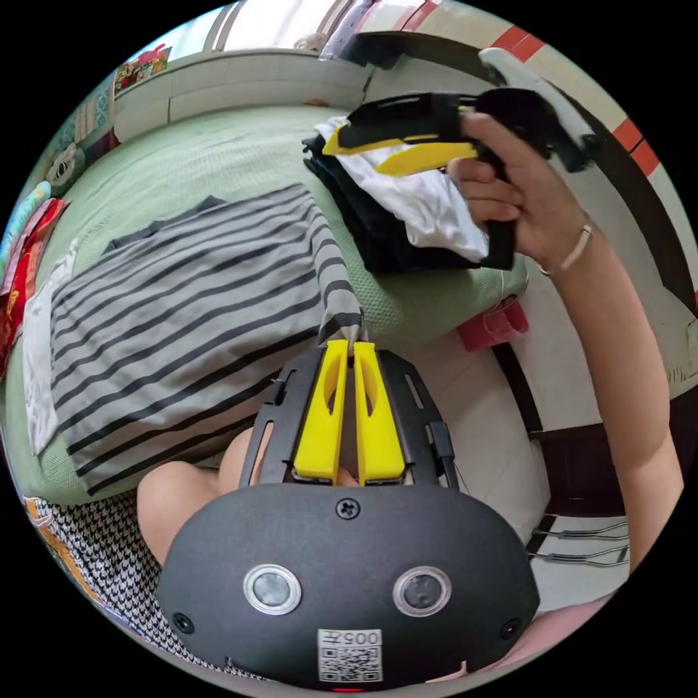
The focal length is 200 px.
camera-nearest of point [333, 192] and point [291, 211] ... point [291, 211]
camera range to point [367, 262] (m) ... 0.336
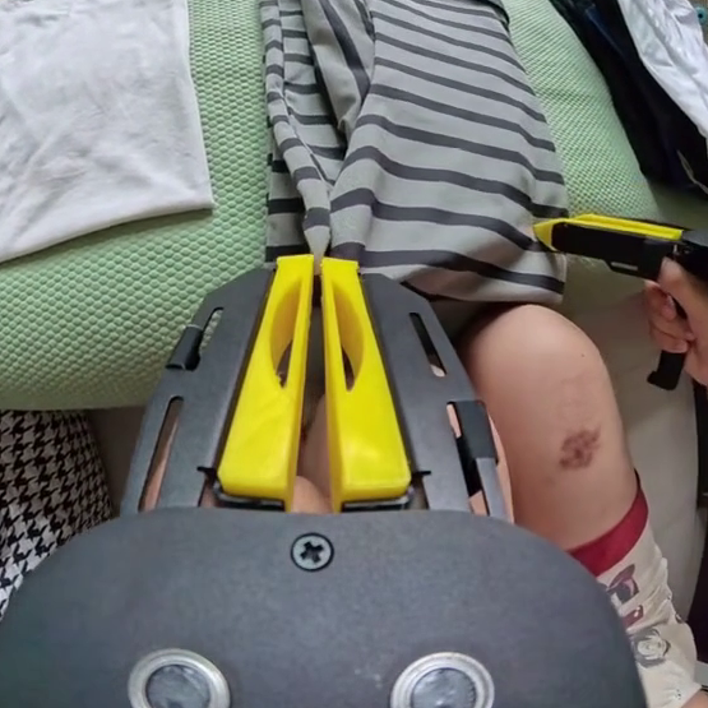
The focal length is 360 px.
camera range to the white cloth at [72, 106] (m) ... 0.215
